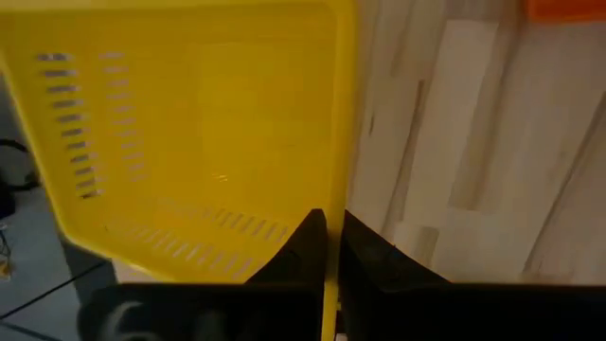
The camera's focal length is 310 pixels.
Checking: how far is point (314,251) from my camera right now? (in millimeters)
73 millimeters.
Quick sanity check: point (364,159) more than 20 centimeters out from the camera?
Yes.
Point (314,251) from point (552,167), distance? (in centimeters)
31.4 centimeters.
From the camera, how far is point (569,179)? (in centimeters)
28.5 centimeters.
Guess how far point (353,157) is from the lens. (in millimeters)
330 millimeters.
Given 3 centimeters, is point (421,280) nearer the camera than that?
No.
